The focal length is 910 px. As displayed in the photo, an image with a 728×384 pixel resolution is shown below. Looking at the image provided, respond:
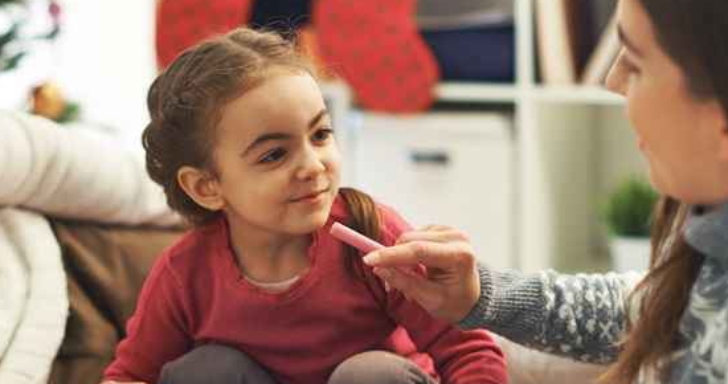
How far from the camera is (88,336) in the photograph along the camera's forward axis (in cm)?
120

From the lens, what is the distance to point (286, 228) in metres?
0.86

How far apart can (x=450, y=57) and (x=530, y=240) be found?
477 mm

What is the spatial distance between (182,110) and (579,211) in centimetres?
181

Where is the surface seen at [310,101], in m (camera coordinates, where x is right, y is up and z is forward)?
(-0.05, 0.08, 0.85)

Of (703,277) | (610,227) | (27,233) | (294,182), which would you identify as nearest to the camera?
(703,277)

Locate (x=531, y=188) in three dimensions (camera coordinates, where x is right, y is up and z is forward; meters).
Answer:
(0.39, 0.01, 2.20)

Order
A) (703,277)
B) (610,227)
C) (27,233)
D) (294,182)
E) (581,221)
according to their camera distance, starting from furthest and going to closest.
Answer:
1. (581,221)
2. (610,227)
3. (27,233)
4. (294,182)
5. (703,277)

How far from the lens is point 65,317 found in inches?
45.4

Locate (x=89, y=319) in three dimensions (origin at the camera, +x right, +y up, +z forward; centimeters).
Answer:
(-38, -17, 121)

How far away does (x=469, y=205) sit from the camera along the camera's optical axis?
222 centimetres

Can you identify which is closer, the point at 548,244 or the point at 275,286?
the point at 275,286

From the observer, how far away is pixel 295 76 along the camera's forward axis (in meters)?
0.87

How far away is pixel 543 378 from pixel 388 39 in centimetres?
128

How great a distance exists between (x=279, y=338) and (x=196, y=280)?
4.4 inches

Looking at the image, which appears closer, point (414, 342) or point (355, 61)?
point (414, 342)

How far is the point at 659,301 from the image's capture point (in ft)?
2.24

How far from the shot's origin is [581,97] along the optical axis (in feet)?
6.99

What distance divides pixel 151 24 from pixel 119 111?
1.02 feet

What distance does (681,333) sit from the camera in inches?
26.4

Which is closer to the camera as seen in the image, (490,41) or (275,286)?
(275,286)

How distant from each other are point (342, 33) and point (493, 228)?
1.94 feet

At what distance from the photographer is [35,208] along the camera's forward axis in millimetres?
1258
